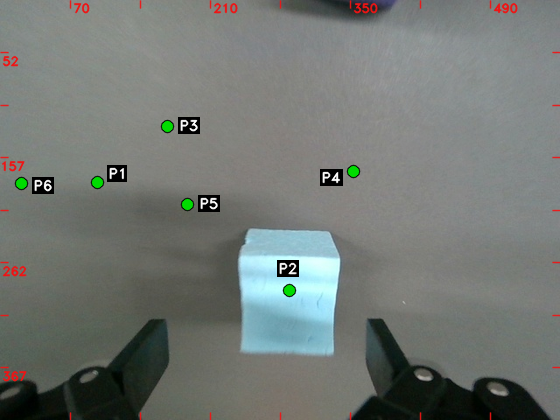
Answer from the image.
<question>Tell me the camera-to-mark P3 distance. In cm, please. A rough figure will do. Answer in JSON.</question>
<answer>{"estimate_cm": 24}</answer>
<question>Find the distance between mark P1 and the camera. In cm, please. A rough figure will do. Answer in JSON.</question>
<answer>{"estimate_cm": 25}</answer>
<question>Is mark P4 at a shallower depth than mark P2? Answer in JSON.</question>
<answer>{"estimate": false}</answer>
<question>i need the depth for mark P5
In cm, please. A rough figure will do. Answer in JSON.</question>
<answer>{"estimate_cm": 25}</answer>
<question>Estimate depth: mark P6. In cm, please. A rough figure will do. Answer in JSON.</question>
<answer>{"estimate_cm": 25}</answer>
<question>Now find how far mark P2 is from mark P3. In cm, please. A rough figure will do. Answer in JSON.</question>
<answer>{"estimate_cm": 14}</answer>
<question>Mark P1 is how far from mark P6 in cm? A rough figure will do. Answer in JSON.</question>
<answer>{"estimate_cm": 6}</answer>
